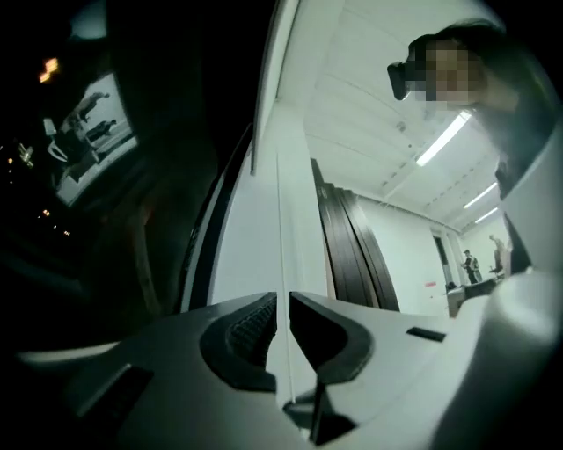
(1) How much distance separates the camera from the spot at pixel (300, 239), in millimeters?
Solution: That's 323mm.
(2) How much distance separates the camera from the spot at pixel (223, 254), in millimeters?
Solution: That's 265mm.
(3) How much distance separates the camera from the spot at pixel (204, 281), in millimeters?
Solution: That's 204mm.
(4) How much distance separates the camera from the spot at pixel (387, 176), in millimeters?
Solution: That's 1842mm.
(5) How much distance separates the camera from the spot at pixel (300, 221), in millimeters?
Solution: That's 349mm.
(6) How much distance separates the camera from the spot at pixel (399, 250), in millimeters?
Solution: That's 1851mm.
